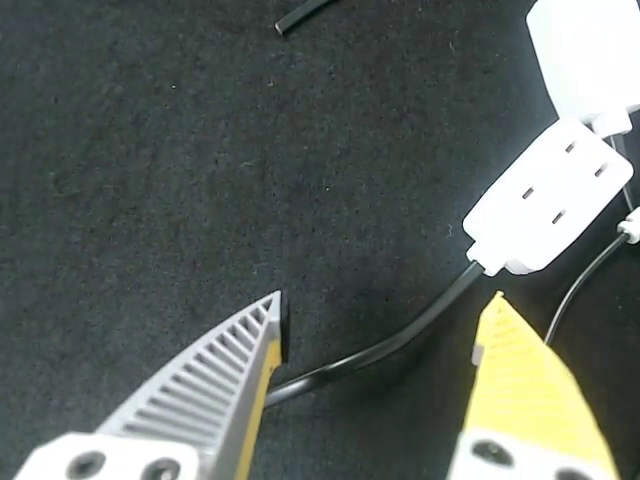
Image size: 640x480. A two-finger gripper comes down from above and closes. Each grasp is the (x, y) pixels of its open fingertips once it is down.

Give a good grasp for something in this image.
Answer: [[477, 161], [585, 256]]

